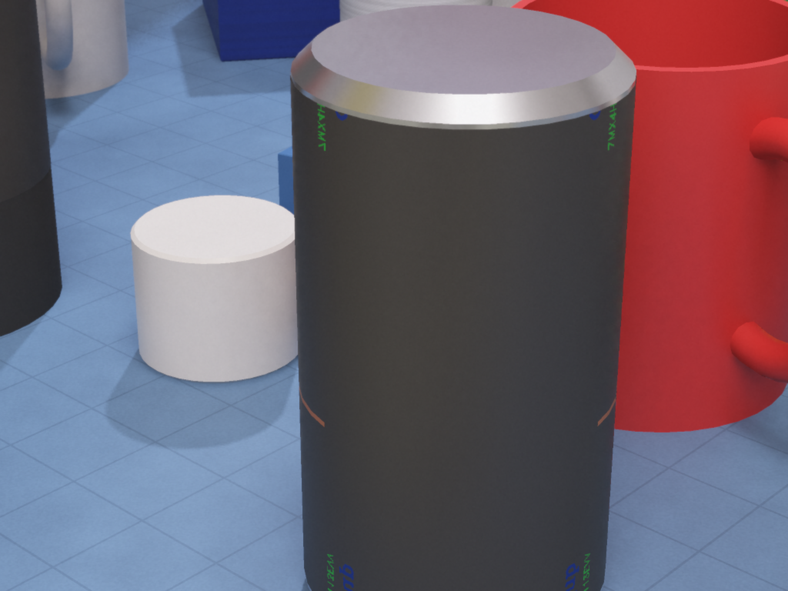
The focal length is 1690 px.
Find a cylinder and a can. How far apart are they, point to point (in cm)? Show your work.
Cylinder: at (215, 288), depth ≈ 44.3 cm
Can: at (459, 297), depth ≈ 30.8 cm
Difference in the image plane ≈ 5.9 cm
Depth difference = 44.3 - 30.8 = 13.5 cm
Total distance = sqrt(difference in the image plane^2 + depth difference^2) = sqrt(5.9^2 + 13.5^2) = 14.7 cm
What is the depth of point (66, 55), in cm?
63.7
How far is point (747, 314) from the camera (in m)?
0.424
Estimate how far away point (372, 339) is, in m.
0.317
